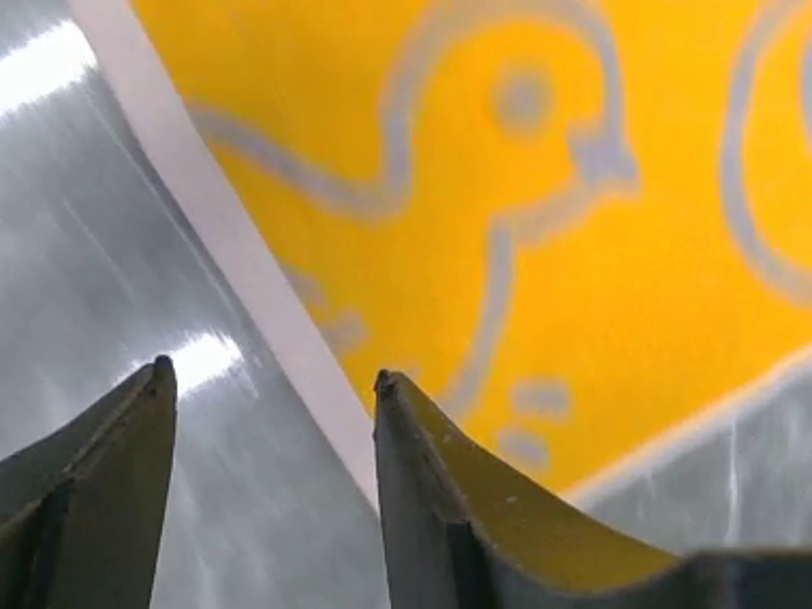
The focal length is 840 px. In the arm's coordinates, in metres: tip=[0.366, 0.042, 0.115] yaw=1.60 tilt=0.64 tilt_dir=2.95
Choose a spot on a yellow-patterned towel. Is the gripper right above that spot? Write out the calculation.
Yellow-patterned towel: at (582, 80)
Where the gripper would land: (232, 255)
Offset right in the image ≈ 0.109 m
Offset up in the image ≈ 0.053 m
Image right, in the arm's axes = (cos(yaw), sin(yaw)) = (cos(1.60), sin(1.60)) = (-0.029, 1.000)
Image up, in the arm's axes = (-sin(yaw), cos(yaw)) = (-1.000, -0.029)
Move = offset right × image right + offset up × image up = 0.109 × (-0.029, 1.000) + 0.053 × (-1.000, -0.029) = (-0.056, 0.107) m
Goal = tip + move = (0.366, 0.042) + (-0.056, 0.107) = (0.310, 0.149) m
Distance to move = √((-0.056)² + 0.107²) = 0.121 m
Lined up (within 0.02 m)? 0.121 ≥ 0.02, so no
